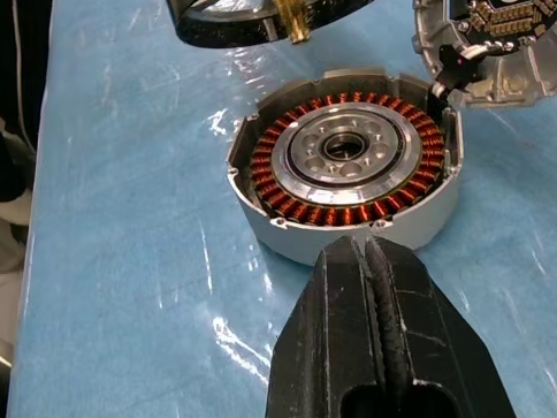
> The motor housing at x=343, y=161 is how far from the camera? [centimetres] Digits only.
17.6
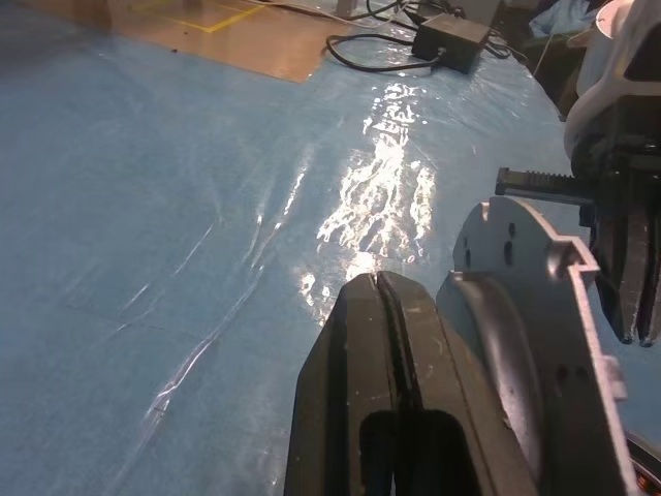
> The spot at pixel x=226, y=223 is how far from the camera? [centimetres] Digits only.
23.1
